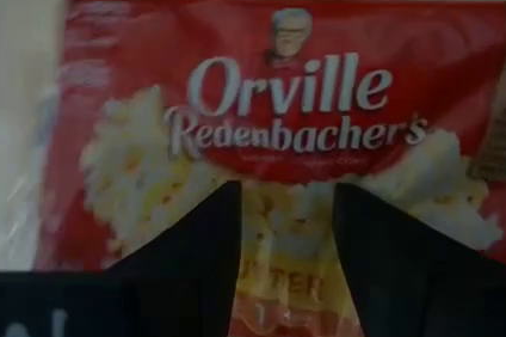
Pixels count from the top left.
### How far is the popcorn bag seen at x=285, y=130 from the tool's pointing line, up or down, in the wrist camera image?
Roughly 2.0 cm up.

